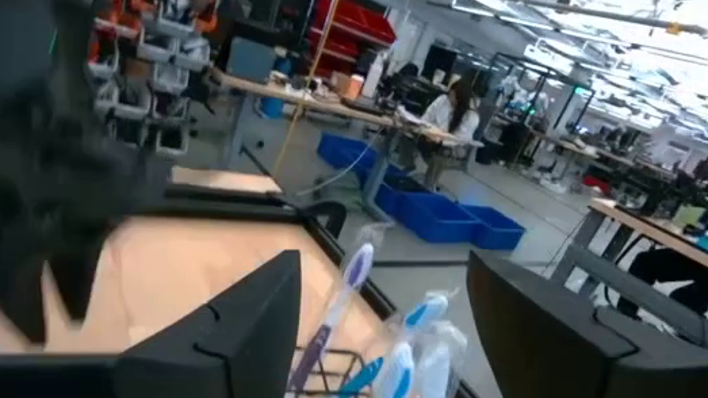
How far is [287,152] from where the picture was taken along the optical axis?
3870 mm

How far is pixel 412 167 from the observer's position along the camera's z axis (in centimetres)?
377.0

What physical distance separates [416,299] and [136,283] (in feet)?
6.781

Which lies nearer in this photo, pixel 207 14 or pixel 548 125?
pixel 207 14

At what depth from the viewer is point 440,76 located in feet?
16.640

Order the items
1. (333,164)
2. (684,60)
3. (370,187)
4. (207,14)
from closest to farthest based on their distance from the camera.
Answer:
(207,14) → (370,187) → (333,164) → (684,60)

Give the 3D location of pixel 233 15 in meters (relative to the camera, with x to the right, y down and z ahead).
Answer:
(-0.575, -0.873, 2.038)

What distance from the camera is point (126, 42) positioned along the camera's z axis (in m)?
1.872

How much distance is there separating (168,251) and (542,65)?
17.960 ft

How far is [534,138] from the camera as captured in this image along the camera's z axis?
5.268 meters

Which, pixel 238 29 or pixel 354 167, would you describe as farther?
pixel 354 167

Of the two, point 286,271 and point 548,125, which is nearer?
point 286,271

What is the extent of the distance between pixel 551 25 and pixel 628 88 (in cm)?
110.3

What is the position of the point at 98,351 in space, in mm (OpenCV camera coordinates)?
(-220, 131, 367)

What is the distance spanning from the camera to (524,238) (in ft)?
12.461

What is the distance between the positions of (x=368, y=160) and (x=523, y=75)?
9.220ft

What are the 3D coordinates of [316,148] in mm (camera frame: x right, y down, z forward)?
(-372, -493, 4225)

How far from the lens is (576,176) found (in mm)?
5149

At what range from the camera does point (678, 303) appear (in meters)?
2.257

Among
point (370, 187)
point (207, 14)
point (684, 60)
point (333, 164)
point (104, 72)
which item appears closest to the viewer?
point (104, 72)

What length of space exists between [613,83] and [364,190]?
11.246 feet

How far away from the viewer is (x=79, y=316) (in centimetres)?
31.0

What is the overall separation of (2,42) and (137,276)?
33.5 cm
